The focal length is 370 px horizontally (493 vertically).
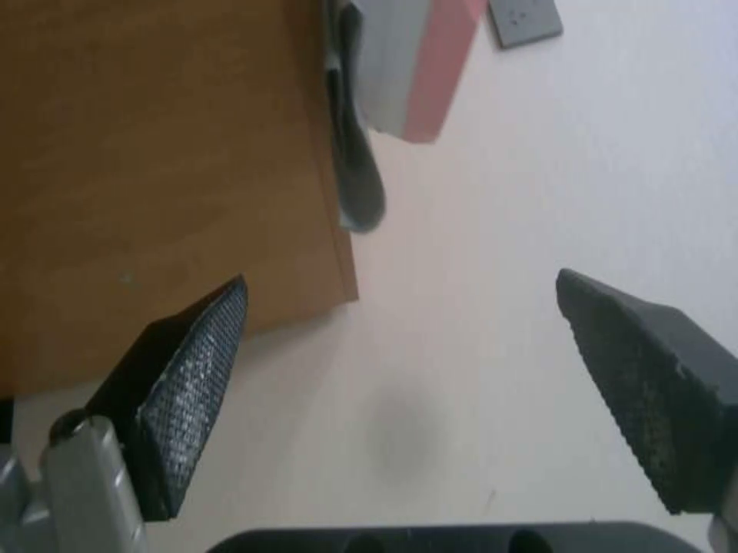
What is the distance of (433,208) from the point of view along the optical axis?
44.3 centimetres

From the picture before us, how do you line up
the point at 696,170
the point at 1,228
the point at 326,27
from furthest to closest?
the point at 696,170
the point at 1,228
the point at 326,27

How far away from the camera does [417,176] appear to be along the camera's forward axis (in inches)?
17.87

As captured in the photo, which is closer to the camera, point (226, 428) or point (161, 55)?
point (161, 55)

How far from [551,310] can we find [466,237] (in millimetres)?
112

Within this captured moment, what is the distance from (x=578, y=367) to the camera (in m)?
0.393

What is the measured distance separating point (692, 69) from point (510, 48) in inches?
9.51

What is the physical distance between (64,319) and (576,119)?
565mm

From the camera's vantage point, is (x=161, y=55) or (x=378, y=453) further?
(x=378, y=453)

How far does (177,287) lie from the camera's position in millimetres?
290

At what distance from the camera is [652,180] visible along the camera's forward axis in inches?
17.76

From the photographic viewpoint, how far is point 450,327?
1.340ft

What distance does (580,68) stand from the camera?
1.606 feet

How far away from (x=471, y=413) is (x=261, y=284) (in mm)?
233

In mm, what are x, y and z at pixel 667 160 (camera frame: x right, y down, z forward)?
(373, -108, 457)

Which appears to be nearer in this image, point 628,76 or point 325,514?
point 325,514

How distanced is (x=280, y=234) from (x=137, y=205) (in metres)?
0.087

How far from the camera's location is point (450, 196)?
44.6 cm

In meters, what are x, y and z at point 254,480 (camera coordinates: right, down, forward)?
(-0.116, 0.156, 0.375)

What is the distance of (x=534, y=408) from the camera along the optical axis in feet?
1.264

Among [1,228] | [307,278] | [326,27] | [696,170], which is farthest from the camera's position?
[696,170]

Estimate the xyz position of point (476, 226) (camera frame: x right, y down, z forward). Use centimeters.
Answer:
(12.6, -4.3, 43.7)

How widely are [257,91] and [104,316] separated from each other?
0.761 ft
